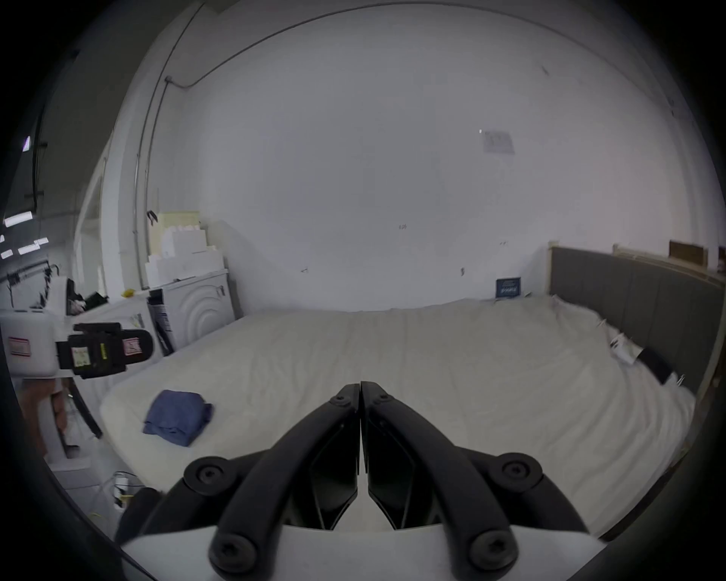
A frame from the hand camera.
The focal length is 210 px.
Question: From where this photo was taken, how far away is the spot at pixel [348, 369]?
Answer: 65.4 centimetres

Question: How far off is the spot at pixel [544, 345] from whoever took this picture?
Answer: 55.8 centimetres

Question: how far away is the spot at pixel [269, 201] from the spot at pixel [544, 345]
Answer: 168.4 centimetres

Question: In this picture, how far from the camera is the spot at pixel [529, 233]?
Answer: 105.3 centimetres

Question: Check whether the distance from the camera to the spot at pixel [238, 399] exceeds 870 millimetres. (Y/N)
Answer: N

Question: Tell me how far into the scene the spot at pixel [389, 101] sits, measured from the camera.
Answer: 100.9 centimetres

